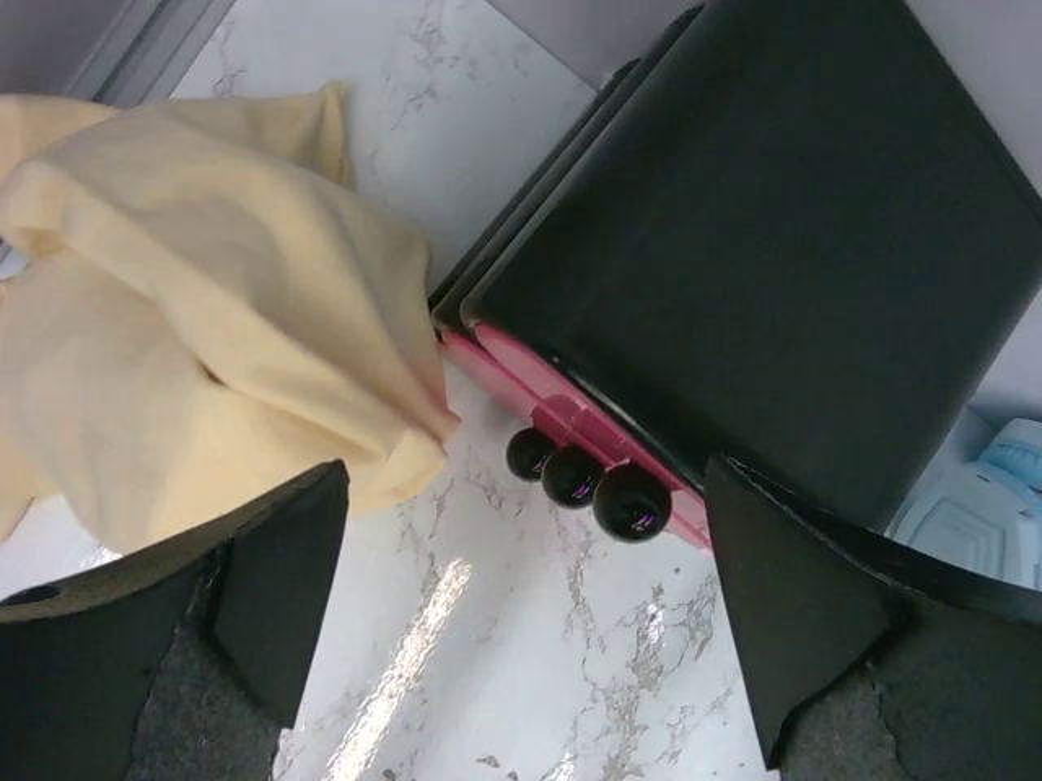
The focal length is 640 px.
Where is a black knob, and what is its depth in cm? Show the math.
Pixel: (630, 500)
Endpoints: (598, 487), (666, 521)
Apparent size = sqrt((666 - 598)**2 + (521 - 487)**2) = 76 px
Physical size ~ 2.9 cm
Distance from the camera = focal length * physical size / apparent size = 640 * 2.9 / 76 = 24.4 cm
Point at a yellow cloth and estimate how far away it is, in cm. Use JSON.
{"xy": [215, 326], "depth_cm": 21.1}
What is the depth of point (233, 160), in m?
0.24
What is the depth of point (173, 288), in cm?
21.1
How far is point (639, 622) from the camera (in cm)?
42.8
